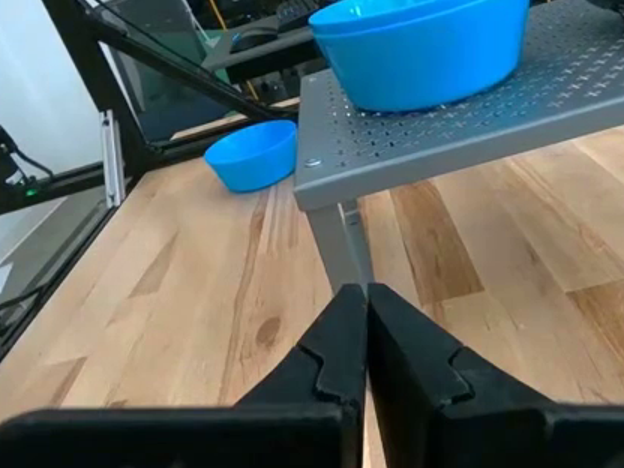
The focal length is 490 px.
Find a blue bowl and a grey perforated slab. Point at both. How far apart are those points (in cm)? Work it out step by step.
Blue bowl: at (414, 63), depth ≈ 23.3 cm
Grey perforated slab: at (605, 75), depth ≈ 22.5 cm
Difference across the image ≈ 8.8 cm
Depth difference = 23.3 - 22.5 = 0.8 cm
Total distance = √(difference across the image² + depth difference²) = √(8.8² + 0.8²) = 8.8 cm
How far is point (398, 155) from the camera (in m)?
0.217
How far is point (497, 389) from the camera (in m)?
0.060
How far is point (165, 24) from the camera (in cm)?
293.6
